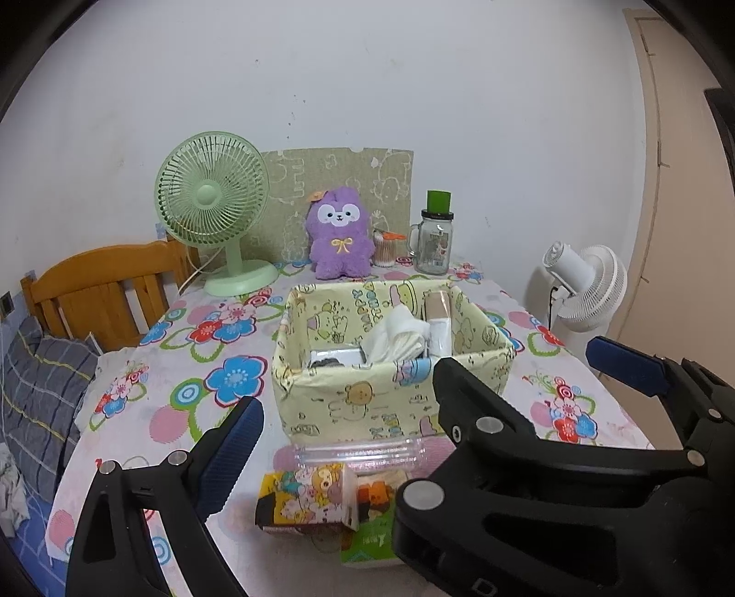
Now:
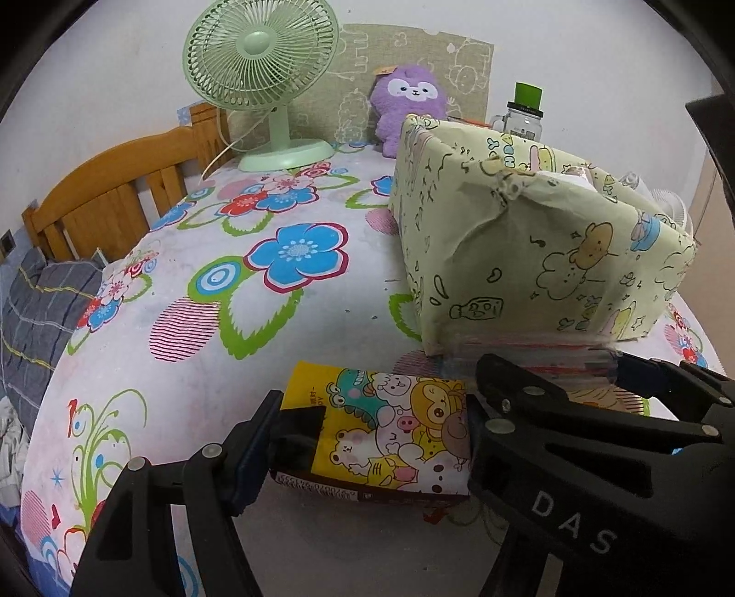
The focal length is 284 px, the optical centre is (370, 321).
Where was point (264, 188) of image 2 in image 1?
[220, 317]
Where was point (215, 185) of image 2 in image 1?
[186, 307]
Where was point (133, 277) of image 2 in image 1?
[133, 383]
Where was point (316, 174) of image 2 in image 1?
[259, 303]
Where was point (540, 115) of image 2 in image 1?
[451, 218]
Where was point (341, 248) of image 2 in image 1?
[261, 377]
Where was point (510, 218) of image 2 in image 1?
[293, 394]
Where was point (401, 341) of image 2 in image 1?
[282, 439]
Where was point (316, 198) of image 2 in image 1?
[254, 330]
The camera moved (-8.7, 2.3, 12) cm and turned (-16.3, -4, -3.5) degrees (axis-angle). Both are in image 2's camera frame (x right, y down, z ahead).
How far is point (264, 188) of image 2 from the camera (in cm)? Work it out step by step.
Match in image 1: (220, 317)
Lens distortion: too large to triangulate
Depth by eye ≈ 31.6 cm
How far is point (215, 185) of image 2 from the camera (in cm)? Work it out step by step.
Match in image 1: (186, 307)
Lens distortion: too large to triangulate
Depth by eye ≈ 34.6 cm
